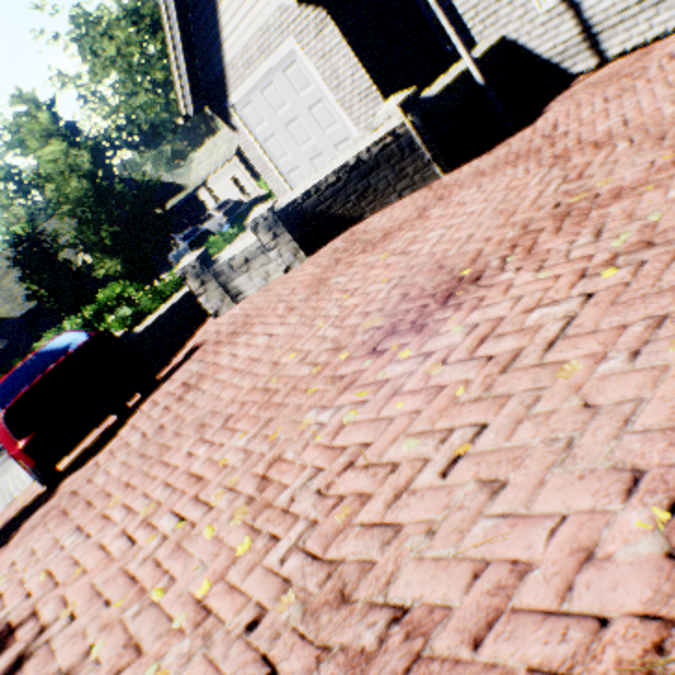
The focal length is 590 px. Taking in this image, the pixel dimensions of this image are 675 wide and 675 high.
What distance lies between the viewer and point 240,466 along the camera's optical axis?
4.12m

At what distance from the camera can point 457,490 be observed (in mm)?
2667

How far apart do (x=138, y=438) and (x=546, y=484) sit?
4.76 m

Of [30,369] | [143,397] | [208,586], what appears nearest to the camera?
[208,586]

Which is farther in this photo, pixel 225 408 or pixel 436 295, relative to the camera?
pixel 225 408

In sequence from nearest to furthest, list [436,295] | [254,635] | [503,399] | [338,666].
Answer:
[338,666]
[254,635]
[503,399]
[436,295]

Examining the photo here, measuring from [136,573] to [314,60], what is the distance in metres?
9.75

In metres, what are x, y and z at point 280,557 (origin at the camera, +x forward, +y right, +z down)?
(3.01, -0.28, 1.06)

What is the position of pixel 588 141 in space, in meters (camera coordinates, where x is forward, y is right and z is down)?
(5.52, 2.36, -1.86)

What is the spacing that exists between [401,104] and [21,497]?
11.7 metres

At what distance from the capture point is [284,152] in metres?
13.6

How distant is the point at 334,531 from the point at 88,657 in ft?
5.50

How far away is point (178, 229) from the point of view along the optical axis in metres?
43.4

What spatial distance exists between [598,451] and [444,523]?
68cm

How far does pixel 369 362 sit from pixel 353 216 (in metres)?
4.04

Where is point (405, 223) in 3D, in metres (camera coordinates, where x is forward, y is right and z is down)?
(6.54, 0.75, -1.29)

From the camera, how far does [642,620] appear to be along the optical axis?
1817mm

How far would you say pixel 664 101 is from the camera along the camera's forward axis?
5247 millimetres

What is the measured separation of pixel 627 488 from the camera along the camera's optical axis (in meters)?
2.19

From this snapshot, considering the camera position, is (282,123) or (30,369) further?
(282,123)

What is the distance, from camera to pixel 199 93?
1391 centimetres

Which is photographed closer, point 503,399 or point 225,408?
point 503,399

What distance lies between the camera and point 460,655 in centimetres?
205
